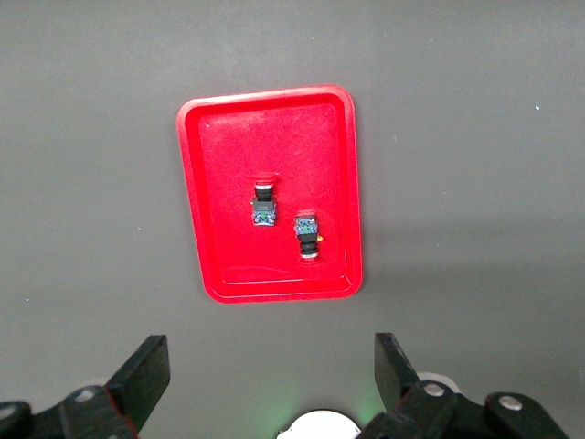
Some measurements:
the red tray at column 295, row 133 distance from lens ... 548 mm
the red tray at column 295, row 133 width estimate ... 267 mm
